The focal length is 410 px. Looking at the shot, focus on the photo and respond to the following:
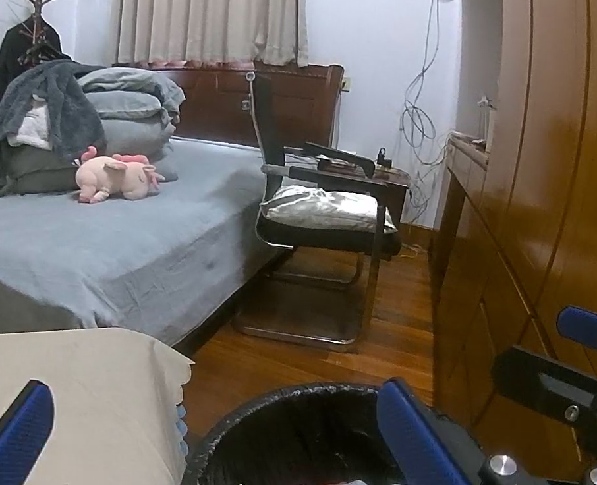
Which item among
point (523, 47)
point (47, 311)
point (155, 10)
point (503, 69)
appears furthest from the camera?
point (155, 10)

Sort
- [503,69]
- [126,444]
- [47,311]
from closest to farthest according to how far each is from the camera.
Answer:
[126,444]
[47,311]
[503,69]

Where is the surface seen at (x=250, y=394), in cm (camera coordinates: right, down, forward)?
(-13.6, 46.0, 115.9)

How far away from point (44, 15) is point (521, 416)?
3517 mm

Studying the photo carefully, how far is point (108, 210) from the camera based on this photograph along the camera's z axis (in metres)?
1.161

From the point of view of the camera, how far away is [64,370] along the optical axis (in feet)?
1.448

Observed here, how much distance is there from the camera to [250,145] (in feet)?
8.482

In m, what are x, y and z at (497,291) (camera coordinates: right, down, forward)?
(0.496, 0.110, 0.906)

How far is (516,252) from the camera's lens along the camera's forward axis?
32.35 inches

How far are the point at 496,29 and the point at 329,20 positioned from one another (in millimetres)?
1053

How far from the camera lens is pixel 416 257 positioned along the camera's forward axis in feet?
8.020

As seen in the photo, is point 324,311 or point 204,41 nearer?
point 324,311

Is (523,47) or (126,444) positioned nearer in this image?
(126,444)

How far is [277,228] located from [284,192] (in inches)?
8.09

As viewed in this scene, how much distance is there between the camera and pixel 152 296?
3.126ft

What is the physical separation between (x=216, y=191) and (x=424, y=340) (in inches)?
40.57

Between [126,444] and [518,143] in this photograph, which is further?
[518,143]

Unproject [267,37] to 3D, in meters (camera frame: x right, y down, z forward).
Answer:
(-0.141, -1.307, 2.338)

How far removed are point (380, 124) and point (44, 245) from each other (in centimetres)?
206.7

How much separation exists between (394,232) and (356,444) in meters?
0.891

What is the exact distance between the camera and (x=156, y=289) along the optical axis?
0.966 metres

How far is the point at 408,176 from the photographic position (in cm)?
239.1

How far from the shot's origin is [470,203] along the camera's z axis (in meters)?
1.462
